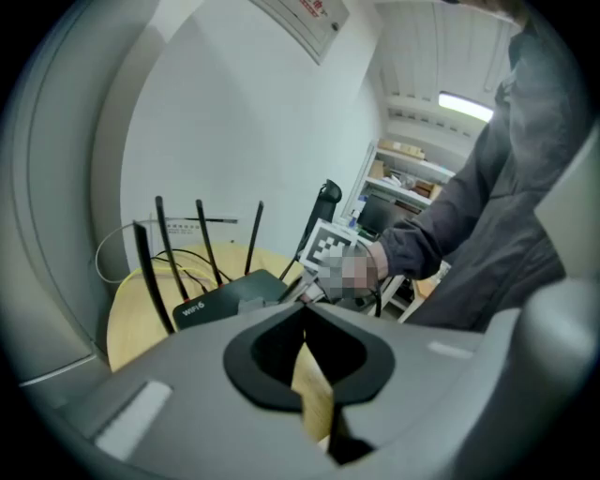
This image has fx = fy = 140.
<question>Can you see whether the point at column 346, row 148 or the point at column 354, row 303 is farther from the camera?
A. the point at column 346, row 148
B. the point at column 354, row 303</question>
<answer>A</answer>
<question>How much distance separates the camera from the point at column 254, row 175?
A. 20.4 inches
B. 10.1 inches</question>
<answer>A</answer>
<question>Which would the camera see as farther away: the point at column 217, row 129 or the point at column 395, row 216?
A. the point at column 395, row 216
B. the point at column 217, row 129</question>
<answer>A</answer>
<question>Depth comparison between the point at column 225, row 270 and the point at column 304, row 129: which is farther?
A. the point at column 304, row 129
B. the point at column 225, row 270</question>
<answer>A</answer>
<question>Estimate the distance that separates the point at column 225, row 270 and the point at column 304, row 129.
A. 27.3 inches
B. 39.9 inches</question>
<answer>A</answer>
